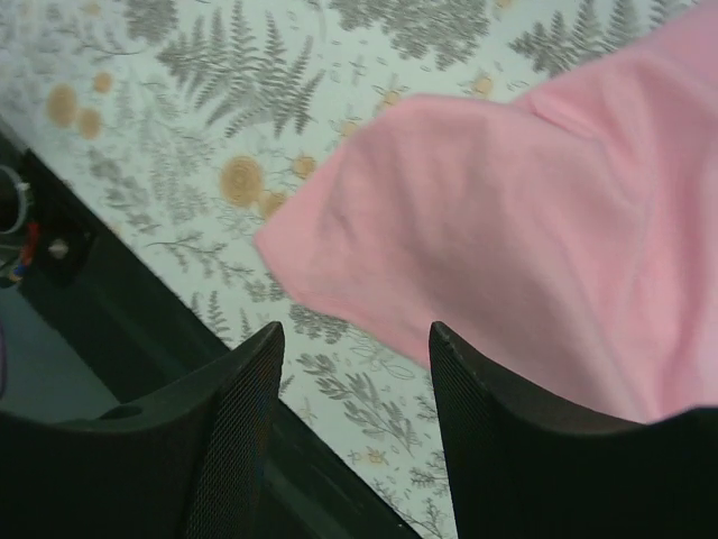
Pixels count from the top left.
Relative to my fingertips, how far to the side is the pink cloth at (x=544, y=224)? right by 4.1 in
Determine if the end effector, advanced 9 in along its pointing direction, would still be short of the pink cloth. no
